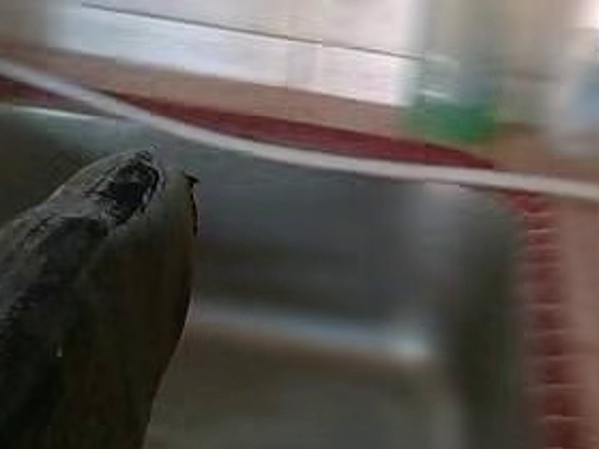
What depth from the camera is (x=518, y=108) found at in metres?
0.607

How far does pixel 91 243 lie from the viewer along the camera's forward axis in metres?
0.076

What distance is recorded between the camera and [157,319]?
89 mm

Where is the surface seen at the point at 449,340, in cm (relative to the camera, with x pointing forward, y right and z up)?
(55.5, 9.7, -7.4)

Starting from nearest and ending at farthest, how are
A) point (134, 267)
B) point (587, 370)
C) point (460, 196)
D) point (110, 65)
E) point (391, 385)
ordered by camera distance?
point (134, 267) → point (587, 370) → point (460, 196) → point (391, 385) → point (110, 65)

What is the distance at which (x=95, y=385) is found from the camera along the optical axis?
7.5 cm

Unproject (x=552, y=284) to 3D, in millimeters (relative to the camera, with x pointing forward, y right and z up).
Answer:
(422, 126, -30)

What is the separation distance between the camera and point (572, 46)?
543mm

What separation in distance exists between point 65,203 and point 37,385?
0.073 feet

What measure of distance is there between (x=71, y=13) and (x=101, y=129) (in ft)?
0.412

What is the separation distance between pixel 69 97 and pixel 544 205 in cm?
31.7

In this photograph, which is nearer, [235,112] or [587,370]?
[587,370]

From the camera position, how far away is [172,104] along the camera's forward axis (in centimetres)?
59.0

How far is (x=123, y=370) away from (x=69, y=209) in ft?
0.051

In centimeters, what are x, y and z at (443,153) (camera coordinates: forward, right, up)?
(55.5, 9.4, 4.7)

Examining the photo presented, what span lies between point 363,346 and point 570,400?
26.2 cm

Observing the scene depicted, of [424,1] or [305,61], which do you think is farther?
[305,61]

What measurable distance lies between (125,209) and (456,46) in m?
0.480

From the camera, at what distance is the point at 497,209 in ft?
1.670

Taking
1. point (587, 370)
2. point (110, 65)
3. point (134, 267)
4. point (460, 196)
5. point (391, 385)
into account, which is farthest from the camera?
point (110, 65)

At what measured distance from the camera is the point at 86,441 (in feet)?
0.243

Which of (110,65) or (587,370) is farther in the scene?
(110,65)

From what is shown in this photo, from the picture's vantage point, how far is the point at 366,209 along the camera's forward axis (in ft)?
1.825
